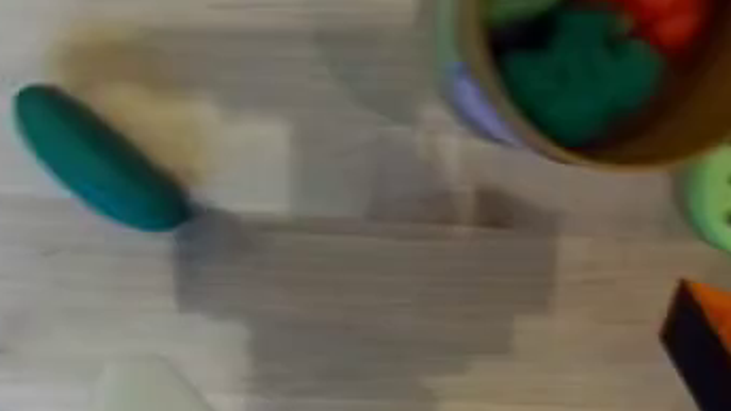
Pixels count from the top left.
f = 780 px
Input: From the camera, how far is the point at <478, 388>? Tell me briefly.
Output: Roughly 40.0 cm from the viewpoint.
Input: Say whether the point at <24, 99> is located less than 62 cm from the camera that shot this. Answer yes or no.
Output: yes
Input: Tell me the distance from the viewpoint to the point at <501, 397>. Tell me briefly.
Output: Depth: 40.2 cm.
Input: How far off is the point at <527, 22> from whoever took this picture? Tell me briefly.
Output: I'd estimate 32.6 cm.
